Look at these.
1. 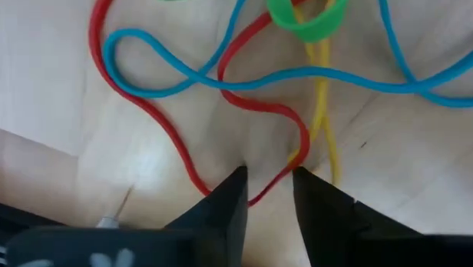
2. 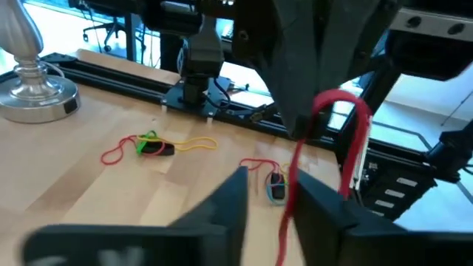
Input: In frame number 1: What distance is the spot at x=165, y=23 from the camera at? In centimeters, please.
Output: Looks like 7.8 cm.
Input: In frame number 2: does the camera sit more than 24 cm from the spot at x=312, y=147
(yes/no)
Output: yes
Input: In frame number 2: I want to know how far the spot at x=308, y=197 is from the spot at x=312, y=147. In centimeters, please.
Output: 50.3 cm
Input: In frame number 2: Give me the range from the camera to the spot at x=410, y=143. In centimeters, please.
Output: Approximately 249.4 cm.
